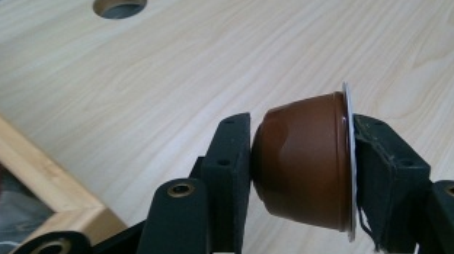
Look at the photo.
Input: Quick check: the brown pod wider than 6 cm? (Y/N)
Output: N
